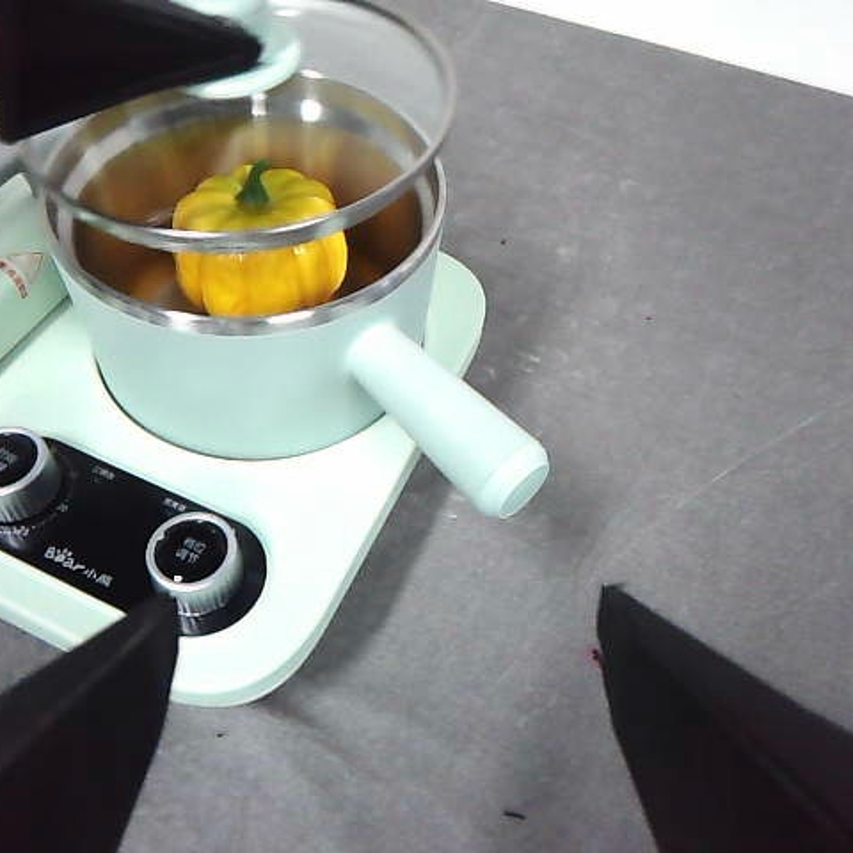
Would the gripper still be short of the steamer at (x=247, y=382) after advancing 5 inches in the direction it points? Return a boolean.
true
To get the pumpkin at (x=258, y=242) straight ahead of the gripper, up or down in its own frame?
In the gripper frame, the vertical direction toward the pumpkin at (x=258, y=242) is up.
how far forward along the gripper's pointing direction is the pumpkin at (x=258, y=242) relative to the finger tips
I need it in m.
Something like 0.186 meters.
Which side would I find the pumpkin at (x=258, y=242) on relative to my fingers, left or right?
Easy: left.
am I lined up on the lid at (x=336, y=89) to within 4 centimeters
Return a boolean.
false
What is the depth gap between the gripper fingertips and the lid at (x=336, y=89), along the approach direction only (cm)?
Roughly 26.8 centimeters.
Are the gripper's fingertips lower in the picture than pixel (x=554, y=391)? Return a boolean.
True.
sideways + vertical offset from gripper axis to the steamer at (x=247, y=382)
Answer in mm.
To center the steamer at (x=247, y=382) on the tool axis, the gripper moves 52 millimeters to the left and 22 millimeters down.
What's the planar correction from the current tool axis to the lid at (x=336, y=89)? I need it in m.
The in-plane displacement from the gripper axis to the lid at (x=336, y=89) amounts to 0.021 meters to the left and 0.081 meters up.
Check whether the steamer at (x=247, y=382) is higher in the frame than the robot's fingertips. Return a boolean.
True.
